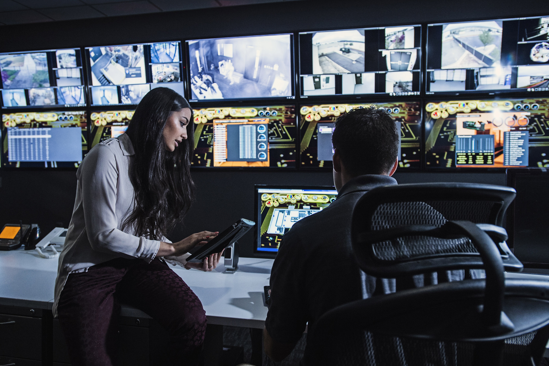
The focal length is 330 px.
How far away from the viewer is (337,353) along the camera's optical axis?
527 millimetres

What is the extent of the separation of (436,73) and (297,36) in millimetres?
900

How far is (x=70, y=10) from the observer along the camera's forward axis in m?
2.44

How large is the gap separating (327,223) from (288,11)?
1.99 m

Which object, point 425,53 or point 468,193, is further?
point 425,53

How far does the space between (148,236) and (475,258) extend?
1335 millimetres

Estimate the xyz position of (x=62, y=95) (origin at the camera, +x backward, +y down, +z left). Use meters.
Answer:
(-2.52, -0.66, 1.61)

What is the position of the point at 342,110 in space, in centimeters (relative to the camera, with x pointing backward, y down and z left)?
(-217, -47, -45)

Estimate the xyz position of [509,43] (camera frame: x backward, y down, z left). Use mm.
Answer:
(-1936, -816, -1371)

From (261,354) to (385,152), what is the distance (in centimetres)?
118

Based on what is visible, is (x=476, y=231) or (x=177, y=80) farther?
(x=177, y=80)

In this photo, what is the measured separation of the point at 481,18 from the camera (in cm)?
194

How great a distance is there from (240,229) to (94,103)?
1.82 m

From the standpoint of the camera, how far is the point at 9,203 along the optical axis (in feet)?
9.05

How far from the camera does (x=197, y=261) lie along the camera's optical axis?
1.50 meters

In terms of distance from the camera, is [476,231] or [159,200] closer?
[476,231]

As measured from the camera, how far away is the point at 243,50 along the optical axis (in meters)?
2.23

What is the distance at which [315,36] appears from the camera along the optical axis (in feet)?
7.04

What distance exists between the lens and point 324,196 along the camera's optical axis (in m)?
1.68

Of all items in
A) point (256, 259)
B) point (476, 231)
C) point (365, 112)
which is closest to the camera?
point (476, 231)

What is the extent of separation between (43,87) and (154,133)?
1783 millimetres

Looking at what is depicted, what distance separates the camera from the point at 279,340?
812 millimetres

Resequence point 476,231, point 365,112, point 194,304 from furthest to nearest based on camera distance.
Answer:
point 194,304 > point 365,112 > point 476,231
